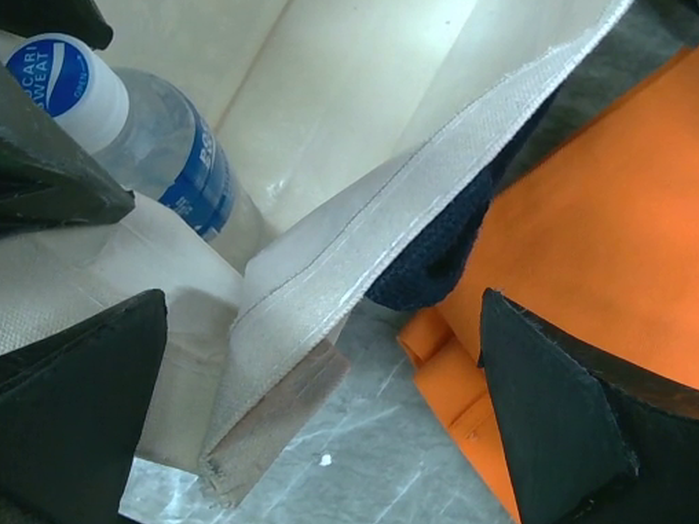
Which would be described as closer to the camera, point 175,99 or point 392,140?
point 175,99

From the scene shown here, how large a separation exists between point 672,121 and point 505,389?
0.280 m

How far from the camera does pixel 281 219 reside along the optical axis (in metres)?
0.348

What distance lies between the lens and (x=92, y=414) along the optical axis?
0.355 feet

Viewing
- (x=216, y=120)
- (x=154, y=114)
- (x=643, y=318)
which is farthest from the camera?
(x=216, y=120)

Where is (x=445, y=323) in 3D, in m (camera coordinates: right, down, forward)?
(0.056, 0.036, 0.319)

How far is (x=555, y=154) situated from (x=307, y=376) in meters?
0.251

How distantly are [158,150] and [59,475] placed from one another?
0.392 feet

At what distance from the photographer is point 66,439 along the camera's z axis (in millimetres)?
99

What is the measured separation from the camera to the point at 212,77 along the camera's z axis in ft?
1.104

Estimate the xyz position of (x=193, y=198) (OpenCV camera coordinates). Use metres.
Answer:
(-0.061, -0.025, 0.210)

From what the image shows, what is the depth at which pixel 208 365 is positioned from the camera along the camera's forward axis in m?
0.147

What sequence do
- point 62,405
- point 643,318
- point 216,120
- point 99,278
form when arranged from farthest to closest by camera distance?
point 216,120 → point 643,318 → point 99,278 → point 62,405

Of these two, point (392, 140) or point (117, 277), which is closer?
point (117, 277)

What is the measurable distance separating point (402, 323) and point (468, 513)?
118 mm

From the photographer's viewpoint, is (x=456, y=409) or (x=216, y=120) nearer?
(x=456, y=409)

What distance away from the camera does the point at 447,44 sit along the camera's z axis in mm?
368

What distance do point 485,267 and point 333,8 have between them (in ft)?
0.686

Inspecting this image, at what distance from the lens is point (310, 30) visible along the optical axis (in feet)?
1.202

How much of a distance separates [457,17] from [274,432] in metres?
0.338

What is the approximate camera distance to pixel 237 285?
16.4cm

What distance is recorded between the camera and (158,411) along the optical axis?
0.133m

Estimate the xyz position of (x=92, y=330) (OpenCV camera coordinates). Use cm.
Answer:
(-5.3, 1.4, 11.2)
